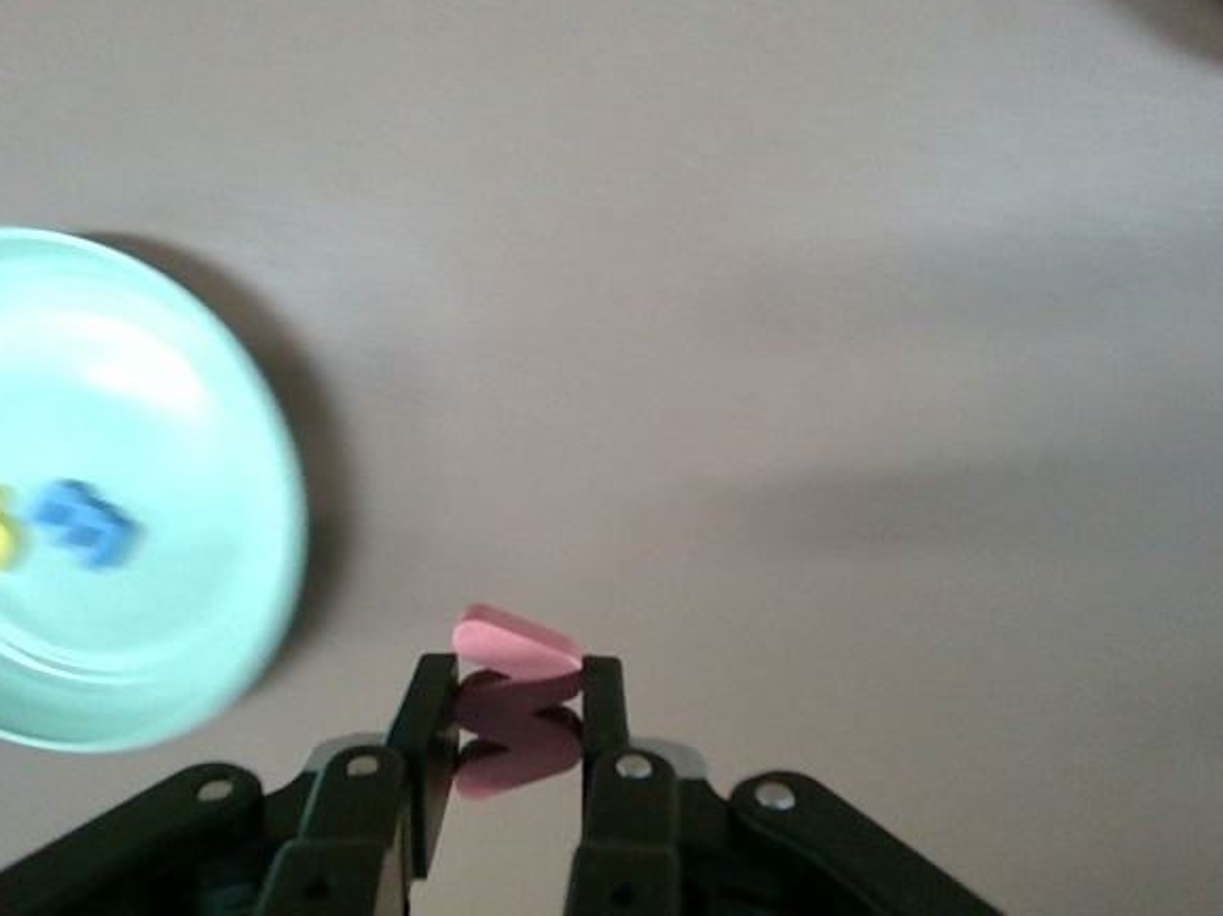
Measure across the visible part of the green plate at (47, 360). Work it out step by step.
True size ≈ 19.3 cm
Opposite edges: (96, 244), (96, 749)
Size in the image = 749 - 244 = 505 px
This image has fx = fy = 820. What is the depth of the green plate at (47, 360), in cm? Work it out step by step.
Distance from the camera = focal length * true size / size in the image = 820 * 19.3 / 505 = 31.3 cm
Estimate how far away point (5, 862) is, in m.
0.360
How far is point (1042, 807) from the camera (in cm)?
31.0
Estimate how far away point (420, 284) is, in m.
0.300
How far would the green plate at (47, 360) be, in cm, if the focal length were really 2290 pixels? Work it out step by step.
Distance from the camera = focal length * true size / size in the image = 2290 * 19.3 / 505 = 87.5 cm
